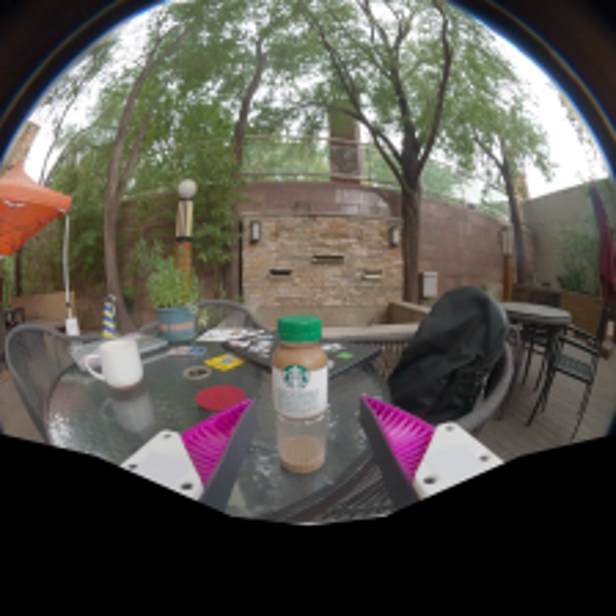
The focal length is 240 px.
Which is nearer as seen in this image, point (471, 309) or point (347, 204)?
point (471, 309)

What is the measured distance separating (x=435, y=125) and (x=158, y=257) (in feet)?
13.640

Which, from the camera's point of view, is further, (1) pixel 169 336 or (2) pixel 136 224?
(2) pixel 136 224

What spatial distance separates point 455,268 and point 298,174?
11.487ft

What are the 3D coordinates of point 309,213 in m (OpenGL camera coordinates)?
(0.020, 1.409, -3.437)

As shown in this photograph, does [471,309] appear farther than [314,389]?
Yes

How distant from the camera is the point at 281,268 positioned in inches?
136.14

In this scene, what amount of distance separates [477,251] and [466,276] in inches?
27.76

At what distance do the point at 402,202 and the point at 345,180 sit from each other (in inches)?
41.14

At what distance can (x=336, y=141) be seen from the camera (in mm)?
3379

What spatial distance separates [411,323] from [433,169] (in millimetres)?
3262

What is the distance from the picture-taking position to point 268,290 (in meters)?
3.479

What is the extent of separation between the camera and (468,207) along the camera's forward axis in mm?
4071

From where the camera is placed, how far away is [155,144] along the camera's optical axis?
2476 mm

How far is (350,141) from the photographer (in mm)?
3427

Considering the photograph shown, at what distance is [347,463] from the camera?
0.722ft

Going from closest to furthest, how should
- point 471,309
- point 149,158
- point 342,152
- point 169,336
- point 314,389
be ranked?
1. point 314,389
2. point 471,309
3. point 169,336
4. point 149,158
5. point 342,152

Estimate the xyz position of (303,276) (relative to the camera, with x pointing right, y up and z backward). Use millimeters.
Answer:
(-61, 449, -3529)

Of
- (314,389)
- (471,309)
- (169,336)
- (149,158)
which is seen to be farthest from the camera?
(149,158)

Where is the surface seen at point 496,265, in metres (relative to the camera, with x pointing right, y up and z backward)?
(4.600, 1.013, -4.452)

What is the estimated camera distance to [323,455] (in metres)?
0.220

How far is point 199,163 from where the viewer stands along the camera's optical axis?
2.408m

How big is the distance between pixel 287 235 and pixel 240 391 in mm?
3244
